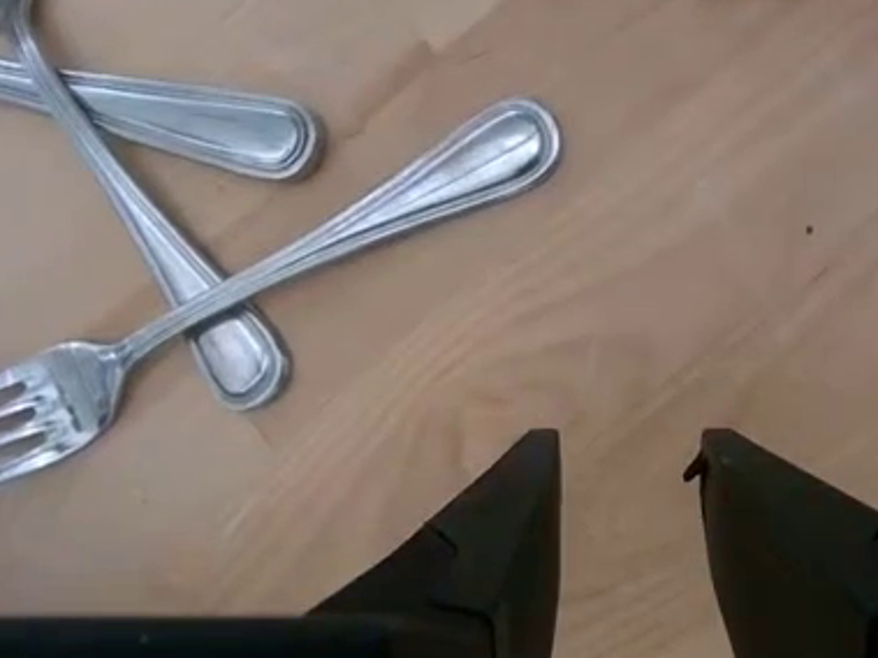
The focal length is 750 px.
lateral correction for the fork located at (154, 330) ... Left
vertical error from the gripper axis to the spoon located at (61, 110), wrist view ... Up: 45 millimetres
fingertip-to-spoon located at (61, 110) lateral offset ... Left: 135 millimetres
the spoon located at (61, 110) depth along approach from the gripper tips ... 100 millimetres
